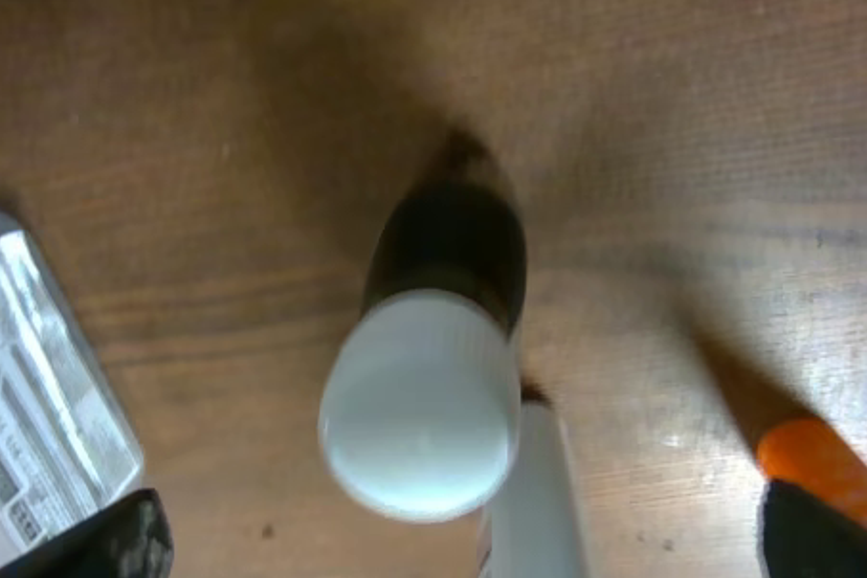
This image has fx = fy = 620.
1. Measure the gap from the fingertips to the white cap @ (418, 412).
0.8 inches
